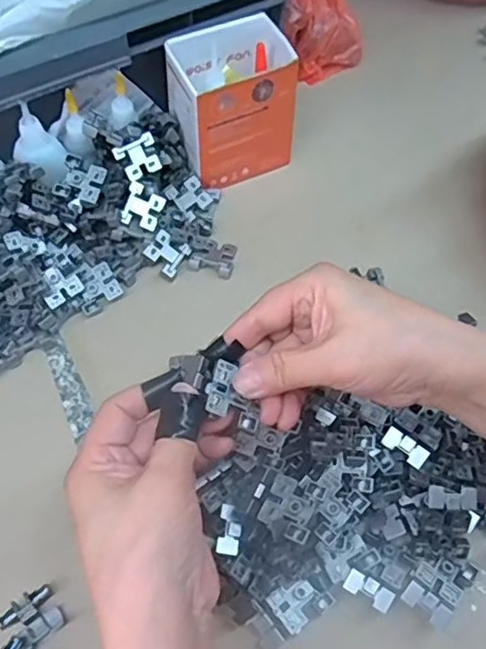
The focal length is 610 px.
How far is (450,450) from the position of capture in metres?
0.365

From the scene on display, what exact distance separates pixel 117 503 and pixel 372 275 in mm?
279

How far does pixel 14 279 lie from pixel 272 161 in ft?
0.757

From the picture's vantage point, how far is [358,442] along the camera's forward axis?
0.349m

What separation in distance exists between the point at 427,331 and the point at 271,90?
25.0 centimetres

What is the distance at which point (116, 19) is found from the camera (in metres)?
0.436

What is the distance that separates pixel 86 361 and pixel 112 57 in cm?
21.3

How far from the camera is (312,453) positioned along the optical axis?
1.109ft

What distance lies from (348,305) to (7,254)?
0.259 m

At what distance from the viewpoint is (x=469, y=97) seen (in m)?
0.623

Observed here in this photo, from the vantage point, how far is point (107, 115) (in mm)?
483

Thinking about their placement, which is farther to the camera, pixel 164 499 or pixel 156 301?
pixel 156 301

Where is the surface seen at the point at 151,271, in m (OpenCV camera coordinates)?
(-0.068, -0.039, 0.464)

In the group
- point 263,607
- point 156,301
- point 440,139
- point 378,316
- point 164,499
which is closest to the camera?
point 164,499

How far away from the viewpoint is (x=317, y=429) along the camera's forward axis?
1.150ft

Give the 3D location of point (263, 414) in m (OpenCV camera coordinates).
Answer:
(0.011, 0.046, 0.313)

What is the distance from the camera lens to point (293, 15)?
546 millimetres

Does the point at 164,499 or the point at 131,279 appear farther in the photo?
the point at 131,279

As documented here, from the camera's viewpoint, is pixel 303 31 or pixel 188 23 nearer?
pixel 188 23

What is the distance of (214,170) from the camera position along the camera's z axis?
497 millimetres

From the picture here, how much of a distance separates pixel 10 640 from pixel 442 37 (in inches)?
25.28

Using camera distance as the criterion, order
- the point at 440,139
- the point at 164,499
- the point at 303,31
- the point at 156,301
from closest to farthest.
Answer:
1. the point at 164,499
2. the point at 156,301
3. the point at 303,31
4. the point at 440,139

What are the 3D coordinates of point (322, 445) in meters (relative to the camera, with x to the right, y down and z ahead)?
(0.045, 0.068, 0.343)
